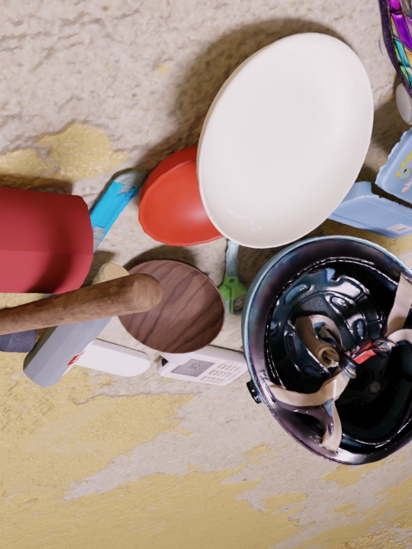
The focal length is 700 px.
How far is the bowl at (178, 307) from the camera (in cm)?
74.9
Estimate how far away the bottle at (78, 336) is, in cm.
72.3
